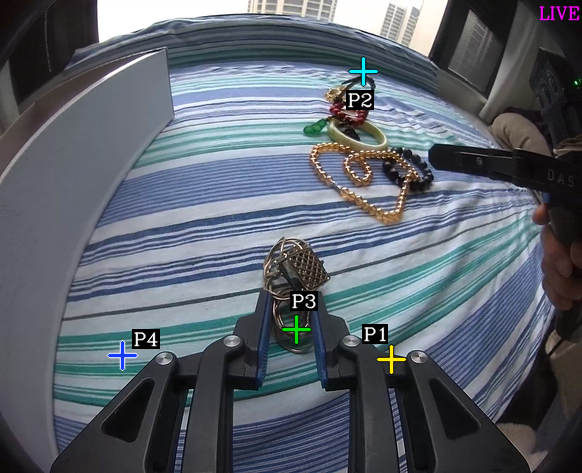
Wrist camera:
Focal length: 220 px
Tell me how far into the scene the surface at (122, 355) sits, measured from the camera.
97 millimetres
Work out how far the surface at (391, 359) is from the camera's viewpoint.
70 millimetres
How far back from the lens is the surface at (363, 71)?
483 millimetres
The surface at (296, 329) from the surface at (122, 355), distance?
111 millimetres
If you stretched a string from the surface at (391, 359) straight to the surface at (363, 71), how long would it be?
695 millimetres
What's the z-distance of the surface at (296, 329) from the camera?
120 millimetres
